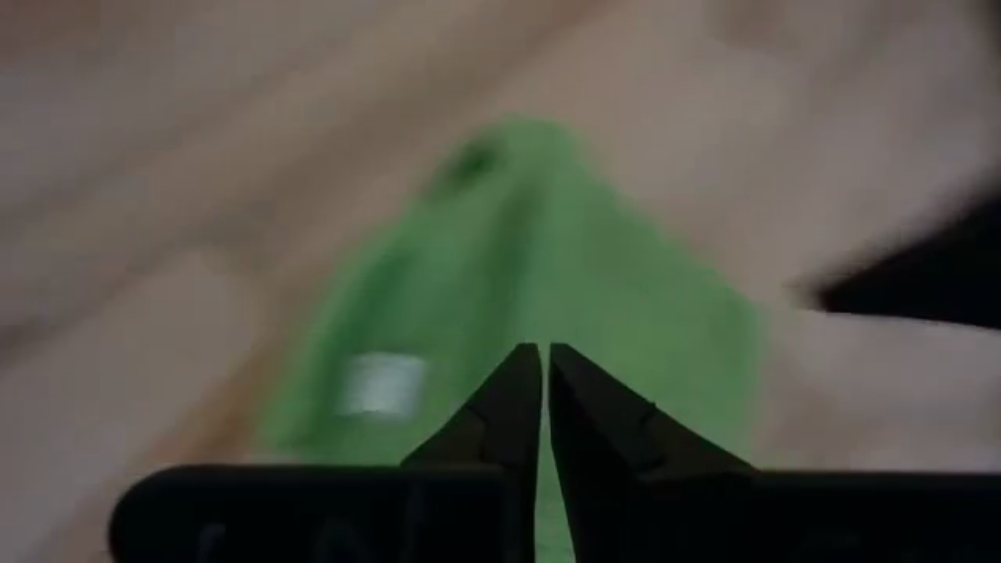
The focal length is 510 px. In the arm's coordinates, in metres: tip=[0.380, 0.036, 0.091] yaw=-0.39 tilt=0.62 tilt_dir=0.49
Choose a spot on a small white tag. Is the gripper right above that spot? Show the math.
Small white tag: at (383, 383)
Where the gripper would land: (429, 362)
Offset right in the picture ≈ -0.017 m
Offset up in the picture ≈ -0.008 m
Picture right, in the arm's axes = (cos(yaw), sin(yaw)) = (cos(-0.39), sin(-0.39)) = (0.925, -0.380)
Picture up, in the arm's axes = (-sin(yaw), cos(yaw)) = (0.380, 0.925)
Move = offset right × picture right + offset up × picture up = -0.017 × (0.925, -0.380) + (-0.008) × (0.380, 0.925) = (-0.019, -0.001) m
New position = tip + move = (0.380, 0.036) + (-0.019, -0.001) = (0.361, 0.035) m
Distance to move = √((-0.019)² + (-0.001)²) = 0.019 m
Lined up (within 0.02 m)? 0.019 < 0.02, so yes
